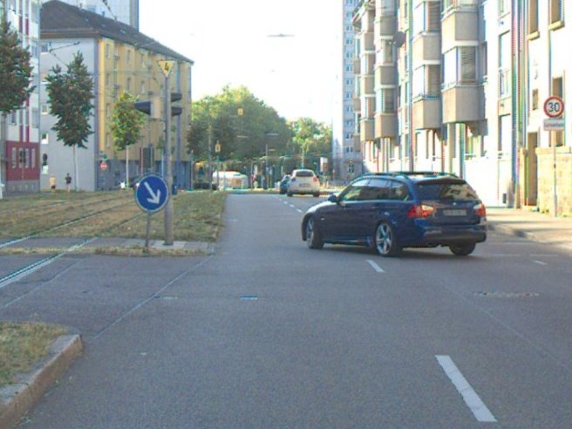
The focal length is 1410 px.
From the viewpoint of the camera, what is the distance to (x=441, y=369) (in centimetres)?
1078

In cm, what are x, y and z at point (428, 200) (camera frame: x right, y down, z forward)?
(243, -22, 2395)

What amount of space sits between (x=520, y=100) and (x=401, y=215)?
22.2m

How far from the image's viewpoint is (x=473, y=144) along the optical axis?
55574mm

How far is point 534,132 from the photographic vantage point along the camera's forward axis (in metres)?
45.0

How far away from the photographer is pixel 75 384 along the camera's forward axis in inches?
381

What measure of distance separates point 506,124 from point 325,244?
76.1 ft

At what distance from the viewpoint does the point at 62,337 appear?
11.5 m

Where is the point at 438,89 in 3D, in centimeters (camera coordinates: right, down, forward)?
(687, -537, 6332)

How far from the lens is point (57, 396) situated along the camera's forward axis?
9.24m

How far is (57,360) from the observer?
10.1 metres

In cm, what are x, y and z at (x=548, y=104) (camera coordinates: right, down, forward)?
(732, -294, 3934)

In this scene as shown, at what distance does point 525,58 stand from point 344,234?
20.9m

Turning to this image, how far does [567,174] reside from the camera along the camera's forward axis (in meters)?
39.6

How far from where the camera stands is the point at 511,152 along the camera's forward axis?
153 feet
